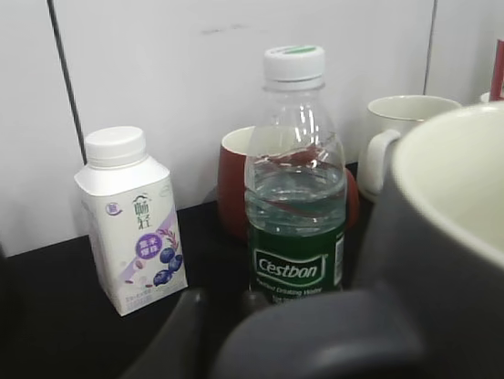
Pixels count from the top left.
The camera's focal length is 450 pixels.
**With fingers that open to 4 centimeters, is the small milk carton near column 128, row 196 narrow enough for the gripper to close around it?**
Nope

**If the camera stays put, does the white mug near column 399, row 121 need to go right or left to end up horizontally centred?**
left

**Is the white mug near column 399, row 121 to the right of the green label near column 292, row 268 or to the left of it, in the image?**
right

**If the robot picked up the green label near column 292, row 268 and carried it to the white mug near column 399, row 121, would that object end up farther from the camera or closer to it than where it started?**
farther

